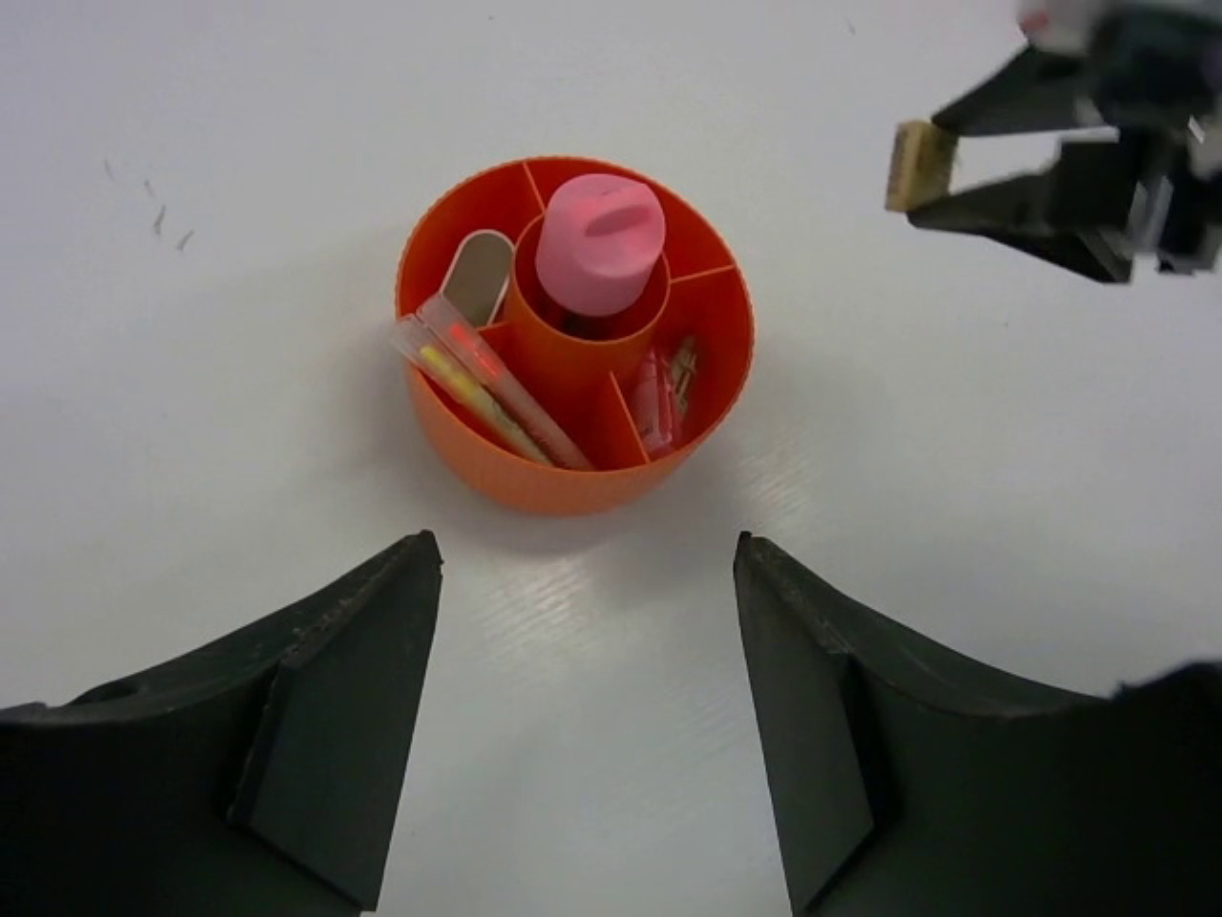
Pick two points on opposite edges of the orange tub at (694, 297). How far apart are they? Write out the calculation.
Actual size ~ 15.8 cm
Edges: (549, 158), (604, 509)
Size in the image = sqrt((604 - 549)**2 + (509 - 158)**2) = 355 px
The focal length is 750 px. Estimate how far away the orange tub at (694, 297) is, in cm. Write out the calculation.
Distance = focal length * actual size / size in the image = 750 * 15.8 / 355 = 33.4 cm
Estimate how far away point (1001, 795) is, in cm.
5.3
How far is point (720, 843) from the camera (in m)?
0.337
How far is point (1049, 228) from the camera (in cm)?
22.3
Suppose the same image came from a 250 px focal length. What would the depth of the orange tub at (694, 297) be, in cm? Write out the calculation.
Distance = focal length * actual size / size in the image = 250 * 15.8 / 355 = 11.1 cm
